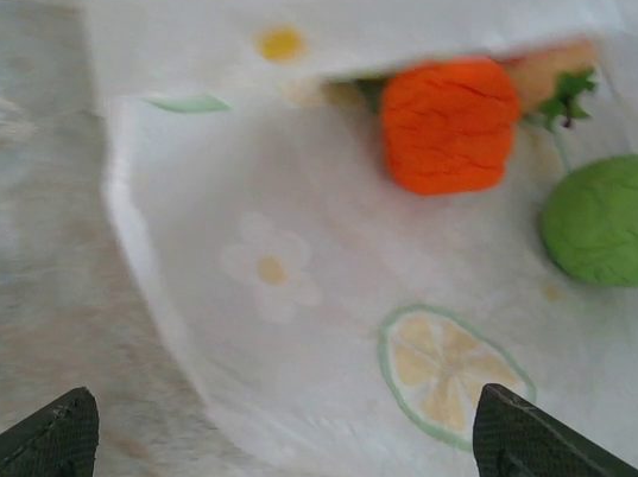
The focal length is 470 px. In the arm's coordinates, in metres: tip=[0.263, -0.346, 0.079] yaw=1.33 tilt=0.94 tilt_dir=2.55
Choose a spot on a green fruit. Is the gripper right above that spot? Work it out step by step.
Green fruit: at (602, 216)
Where the gripper would land: (197, 422)
Gap right in the image ~ 0.180 m
Gap up in the image ~ 0.092 m
Image right, in the arm's axes = (cos(yaw), sin(yaw)) = (cos(1.33), sin(1.33)) = (0.238, 0.971)
Image up, in the arm's axes = (-sin(yaw), cos(yaw)) = (-0.971, 0.238)
Move = gap right * image right + gap up * image up = 0.180 * (0.238, 0.971) + 0.092 * (-0.971, 0.238) = (-0.046, 0.197) m
New position = tip + move = (0.263, -0.346) + (-0.046, 0.197) = (0.217, -0.149) m
Distance to move = sqrt((-0.046)**2 + 0.197**2) = 0.202 m
Lined up (within 0.02 m)? 0.202 >= 0.02, so no
